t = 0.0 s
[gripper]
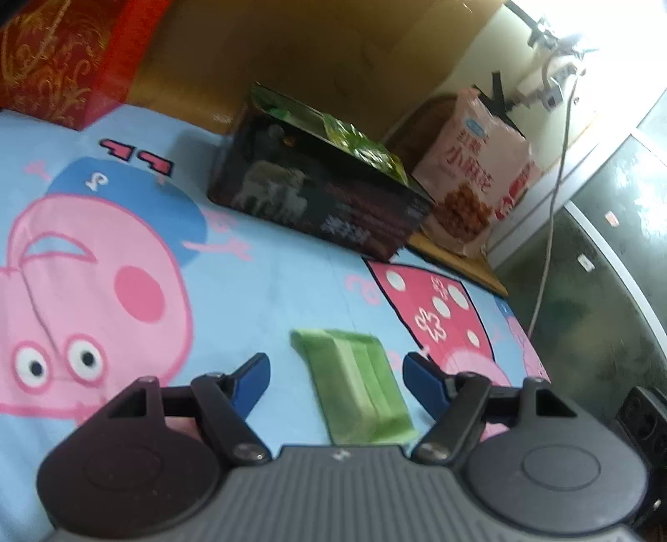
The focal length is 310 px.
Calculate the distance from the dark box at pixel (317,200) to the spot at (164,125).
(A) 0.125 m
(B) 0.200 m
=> B
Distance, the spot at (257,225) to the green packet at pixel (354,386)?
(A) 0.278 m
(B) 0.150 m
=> B
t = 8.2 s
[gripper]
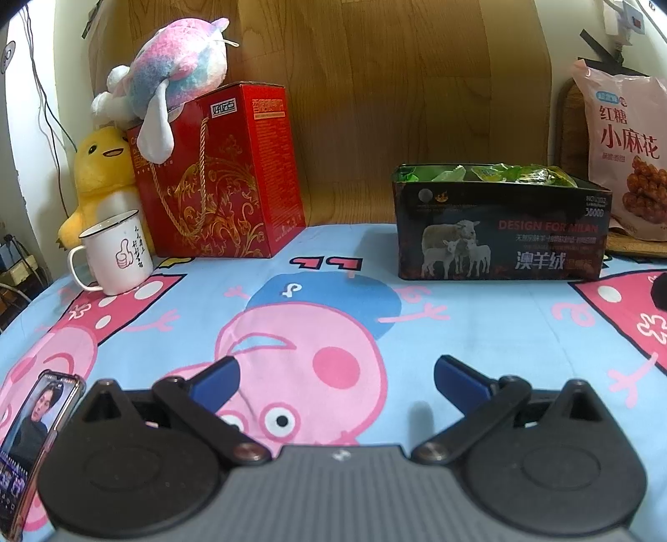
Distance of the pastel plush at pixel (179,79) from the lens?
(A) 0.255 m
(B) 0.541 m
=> A
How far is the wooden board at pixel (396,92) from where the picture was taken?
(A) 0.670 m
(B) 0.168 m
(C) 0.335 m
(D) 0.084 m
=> C
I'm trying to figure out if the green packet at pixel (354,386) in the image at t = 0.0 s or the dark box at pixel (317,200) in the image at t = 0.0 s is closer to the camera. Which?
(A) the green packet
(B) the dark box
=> A
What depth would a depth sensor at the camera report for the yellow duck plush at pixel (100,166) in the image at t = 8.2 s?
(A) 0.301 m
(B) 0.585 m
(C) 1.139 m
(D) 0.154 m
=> A
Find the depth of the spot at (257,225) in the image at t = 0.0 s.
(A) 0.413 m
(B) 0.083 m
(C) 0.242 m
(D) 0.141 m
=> C
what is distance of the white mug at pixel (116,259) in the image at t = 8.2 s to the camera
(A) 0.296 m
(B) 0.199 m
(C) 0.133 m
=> A
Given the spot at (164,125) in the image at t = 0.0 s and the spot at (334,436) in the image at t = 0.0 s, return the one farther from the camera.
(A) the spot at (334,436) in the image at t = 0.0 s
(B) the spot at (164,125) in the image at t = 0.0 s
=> B
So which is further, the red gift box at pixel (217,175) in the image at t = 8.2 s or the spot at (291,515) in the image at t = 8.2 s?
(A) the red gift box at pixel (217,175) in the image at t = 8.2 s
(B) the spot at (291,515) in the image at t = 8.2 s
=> A
